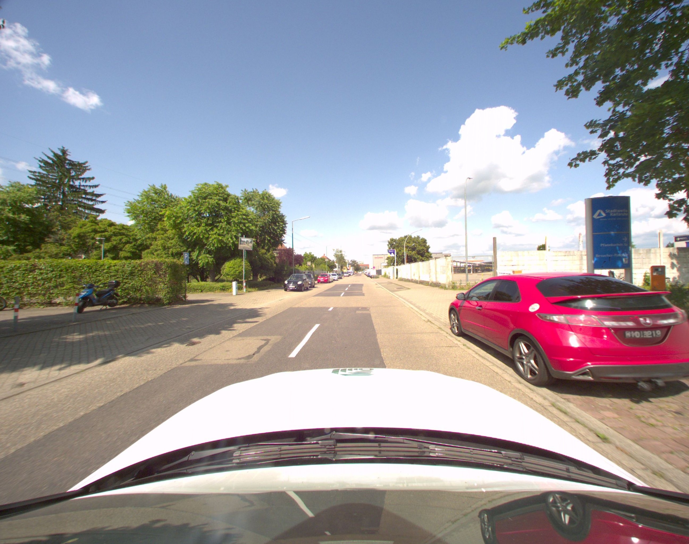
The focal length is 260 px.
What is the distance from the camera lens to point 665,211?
22.3 feet

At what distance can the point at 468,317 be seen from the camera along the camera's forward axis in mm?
5297

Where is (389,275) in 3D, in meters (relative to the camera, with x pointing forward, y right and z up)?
(57.28, 8.90, -1.06)

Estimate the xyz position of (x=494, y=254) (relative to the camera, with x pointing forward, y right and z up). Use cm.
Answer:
(1746, 983, 108)

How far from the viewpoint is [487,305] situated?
4505 millimetres

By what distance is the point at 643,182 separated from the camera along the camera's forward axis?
20.0ft

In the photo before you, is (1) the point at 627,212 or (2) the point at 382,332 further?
(1) the point at 627,212

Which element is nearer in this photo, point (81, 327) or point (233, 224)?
point (81, 327)

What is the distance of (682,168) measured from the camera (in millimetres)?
4943

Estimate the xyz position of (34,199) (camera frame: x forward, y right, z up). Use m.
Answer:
(21.86, -26.66, 5.97)

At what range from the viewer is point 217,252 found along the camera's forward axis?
70.6 ft

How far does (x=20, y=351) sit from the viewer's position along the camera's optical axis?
534 centimetres

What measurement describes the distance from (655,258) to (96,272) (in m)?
30.8

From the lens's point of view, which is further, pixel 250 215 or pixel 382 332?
pixel 250 215

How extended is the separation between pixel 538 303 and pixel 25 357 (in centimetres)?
906

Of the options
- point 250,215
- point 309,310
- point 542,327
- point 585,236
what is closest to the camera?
point 542,327

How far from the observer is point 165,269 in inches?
480

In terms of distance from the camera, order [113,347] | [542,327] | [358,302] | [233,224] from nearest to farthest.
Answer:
1. [542,327]
2. [113,347]
3. [358,302]
4. [233,224]

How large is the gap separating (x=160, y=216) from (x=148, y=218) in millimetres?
1048

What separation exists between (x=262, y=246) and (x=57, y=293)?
17.4m

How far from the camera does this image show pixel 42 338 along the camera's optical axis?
20.5 feet

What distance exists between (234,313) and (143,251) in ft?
63.8

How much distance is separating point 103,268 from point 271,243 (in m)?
19.2
